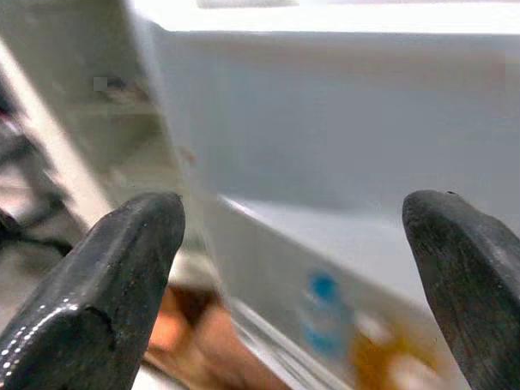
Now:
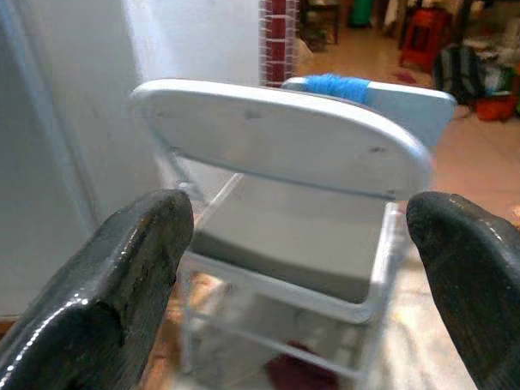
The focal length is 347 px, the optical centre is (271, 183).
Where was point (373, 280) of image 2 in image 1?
out of view
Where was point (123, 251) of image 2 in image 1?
on the gripper
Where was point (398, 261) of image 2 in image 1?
out of view
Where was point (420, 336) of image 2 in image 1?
out of view
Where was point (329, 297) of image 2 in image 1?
out of view
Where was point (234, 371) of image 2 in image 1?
out of view
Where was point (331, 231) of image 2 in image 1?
out of view
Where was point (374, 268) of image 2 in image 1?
out of view
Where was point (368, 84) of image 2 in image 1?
out of view
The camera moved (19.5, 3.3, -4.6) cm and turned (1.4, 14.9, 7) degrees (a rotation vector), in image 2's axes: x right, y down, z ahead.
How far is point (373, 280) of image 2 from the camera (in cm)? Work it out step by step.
Same point in image 1: out of view, so can't triangulate
Depth ≈ 58.4 cm
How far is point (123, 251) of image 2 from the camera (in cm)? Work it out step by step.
Same point in image 1: it moves with the camera, so can't triangulate
Depth ≈ 6.4 cm
